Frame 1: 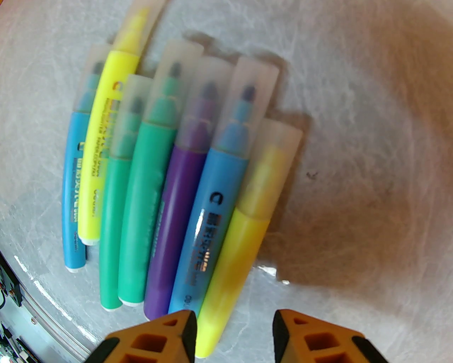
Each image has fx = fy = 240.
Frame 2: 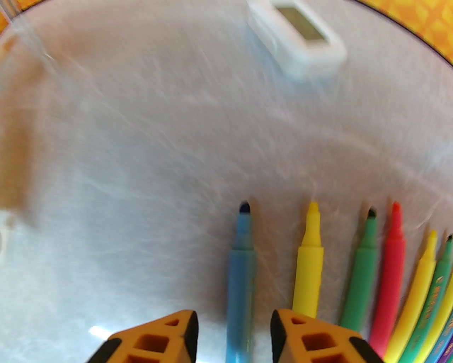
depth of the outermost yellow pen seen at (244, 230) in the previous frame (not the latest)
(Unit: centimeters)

I'd say 9 centimetres.

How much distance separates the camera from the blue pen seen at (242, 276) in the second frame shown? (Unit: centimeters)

Depth: 12 centimetres.

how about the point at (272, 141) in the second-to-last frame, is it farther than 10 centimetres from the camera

No.

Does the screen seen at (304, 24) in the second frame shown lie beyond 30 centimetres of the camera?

No.

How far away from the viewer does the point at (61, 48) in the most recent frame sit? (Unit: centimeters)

Estimated at 16 centimetres.

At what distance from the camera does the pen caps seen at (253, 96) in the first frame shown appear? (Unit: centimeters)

Depth: 8 centimetres.

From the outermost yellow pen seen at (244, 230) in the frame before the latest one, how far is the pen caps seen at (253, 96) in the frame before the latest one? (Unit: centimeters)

Just about 5 centimetres.

